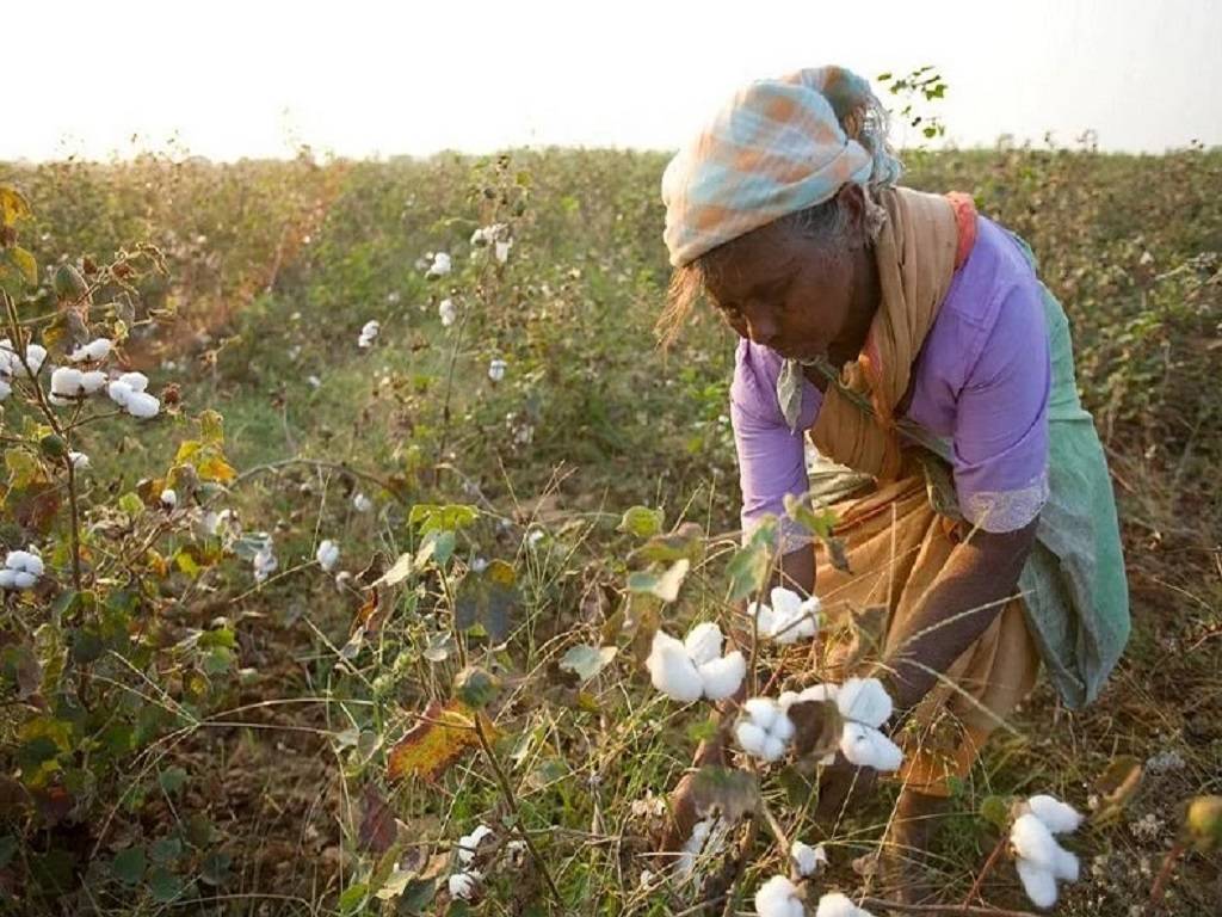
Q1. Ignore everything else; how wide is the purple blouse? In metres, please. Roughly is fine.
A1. ~0.3 m

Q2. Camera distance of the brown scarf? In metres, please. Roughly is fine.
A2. ~1.6 m

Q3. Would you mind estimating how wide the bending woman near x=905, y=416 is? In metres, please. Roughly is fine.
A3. ~0.4 m

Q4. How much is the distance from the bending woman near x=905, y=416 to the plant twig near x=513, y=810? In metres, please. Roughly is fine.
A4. ~0.6 m

